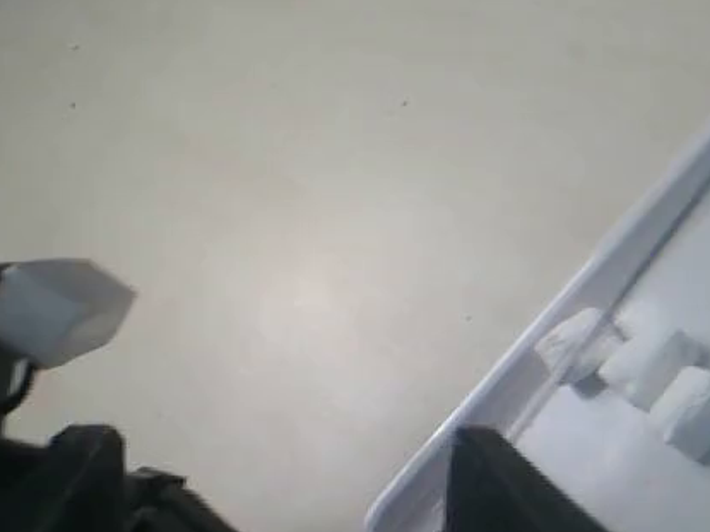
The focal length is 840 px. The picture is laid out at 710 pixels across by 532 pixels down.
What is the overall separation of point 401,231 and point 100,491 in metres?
0.280

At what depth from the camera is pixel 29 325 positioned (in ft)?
0.667

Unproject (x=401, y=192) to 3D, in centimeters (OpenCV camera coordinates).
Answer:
(2.1, -3.3, 38.1)

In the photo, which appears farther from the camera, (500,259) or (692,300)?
(500,259)

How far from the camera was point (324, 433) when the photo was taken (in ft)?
1.169

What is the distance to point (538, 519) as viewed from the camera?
92 millimetres

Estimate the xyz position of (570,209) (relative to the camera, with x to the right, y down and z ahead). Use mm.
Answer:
(83, -22, 333)

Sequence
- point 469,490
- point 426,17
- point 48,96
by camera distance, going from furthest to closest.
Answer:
point 48,96 → point 426,17 → point 469,490

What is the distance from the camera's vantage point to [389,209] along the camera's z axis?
14.99 inches

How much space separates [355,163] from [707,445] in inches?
7.82

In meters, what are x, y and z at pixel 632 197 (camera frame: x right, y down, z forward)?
(0.101, -0.025, 0.320)

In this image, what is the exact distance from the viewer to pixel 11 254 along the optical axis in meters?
0.539

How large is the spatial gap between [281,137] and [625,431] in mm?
230

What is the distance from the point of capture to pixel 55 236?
20.40 inches

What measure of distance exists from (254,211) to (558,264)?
0.166m

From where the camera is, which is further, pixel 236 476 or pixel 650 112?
pixel 236 476

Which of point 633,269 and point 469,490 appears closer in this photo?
point 469,490

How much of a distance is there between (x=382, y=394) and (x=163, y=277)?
159mm

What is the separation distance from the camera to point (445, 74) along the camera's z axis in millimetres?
393

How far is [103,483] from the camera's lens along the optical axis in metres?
0.103

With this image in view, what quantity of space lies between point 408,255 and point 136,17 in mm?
306

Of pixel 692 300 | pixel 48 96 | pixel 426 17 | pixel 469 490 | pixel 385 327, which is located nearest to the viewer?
pixel 469 490

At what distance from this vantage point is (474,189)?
14.20 inches
